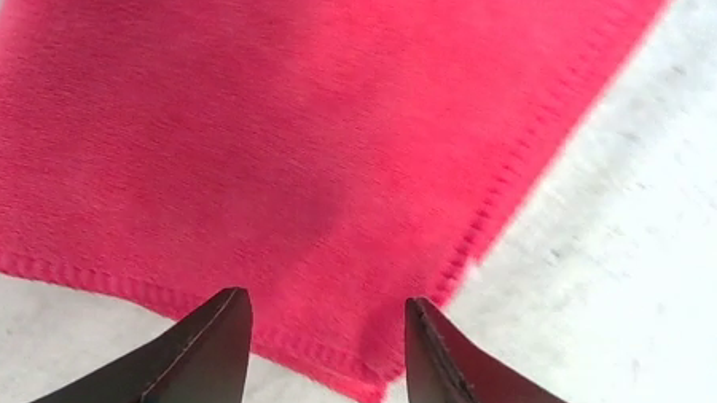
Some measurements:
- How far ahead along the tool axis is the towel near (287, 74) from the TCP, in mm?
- about 52 millimeters
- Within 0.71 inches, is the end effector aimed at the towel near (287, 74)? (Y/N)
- N
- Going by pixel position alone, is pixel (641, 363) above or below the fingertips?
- below
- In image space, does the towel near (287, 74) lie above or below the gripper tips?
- above
